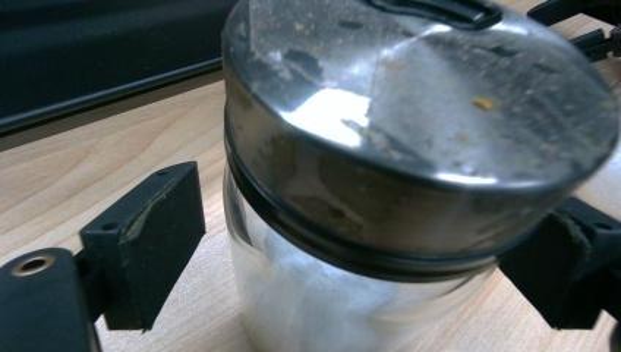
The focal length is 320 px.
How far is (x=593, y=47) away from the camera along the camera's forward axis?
12.74 inches

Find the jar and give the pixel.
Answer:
(366,242)
